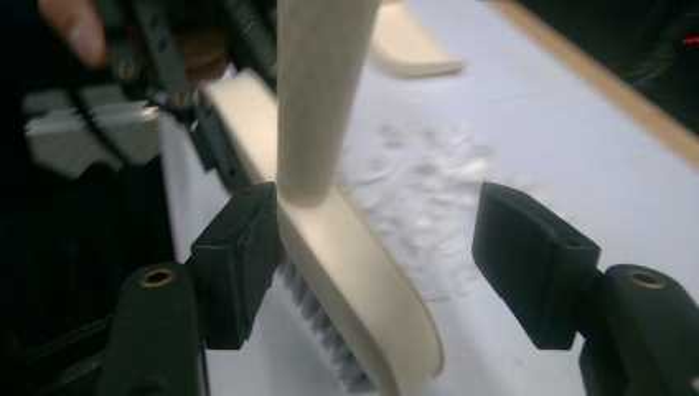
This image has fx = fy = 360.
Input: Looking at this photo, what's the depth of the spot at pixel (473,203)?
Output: 30.0 cm
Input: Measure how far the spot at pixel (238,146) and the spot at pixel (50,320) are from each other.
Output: 20.0 cm
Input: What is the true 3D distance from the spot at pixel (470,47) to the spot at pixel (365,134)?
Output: 24.0 cm
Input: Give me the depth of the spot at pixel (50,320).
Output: 23.2 cm
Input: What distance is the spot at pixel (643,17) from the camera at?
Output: 136.0 cm
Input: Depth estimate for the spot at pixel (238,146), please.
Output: 14.6 cm
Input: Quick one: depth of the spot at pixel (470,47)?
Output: 47.0 cm
